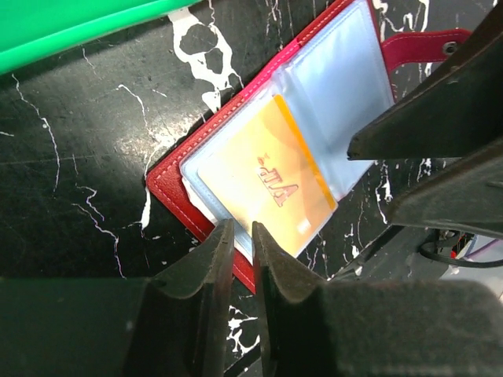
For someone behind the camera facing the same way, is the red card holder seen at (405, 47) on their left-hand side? No
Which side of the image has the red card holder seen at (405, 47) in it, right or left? Right
